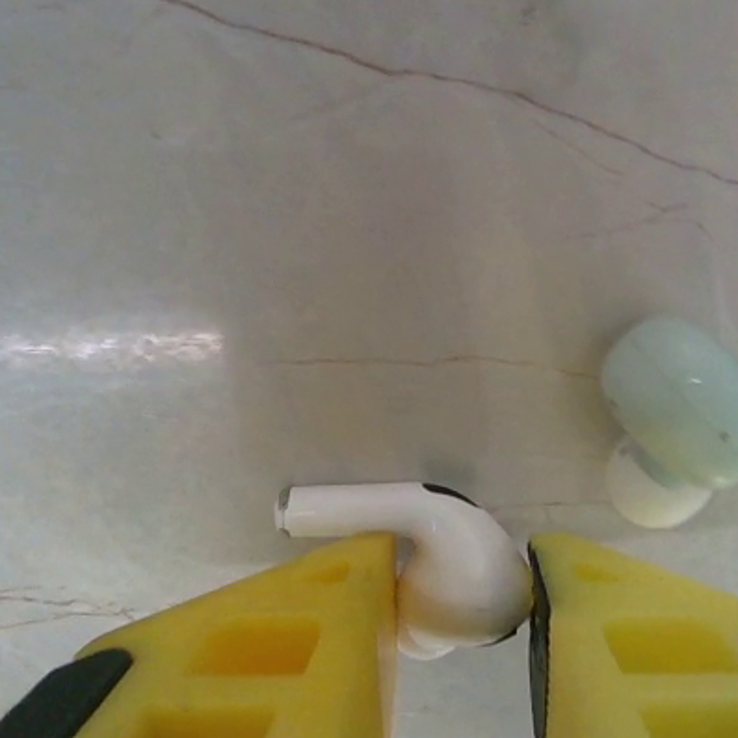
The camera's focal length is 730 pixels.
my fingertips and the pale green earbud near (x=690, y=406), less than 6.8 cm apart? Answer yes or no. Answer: yes
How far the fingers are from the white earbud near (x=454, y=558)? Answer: 0.5 cm
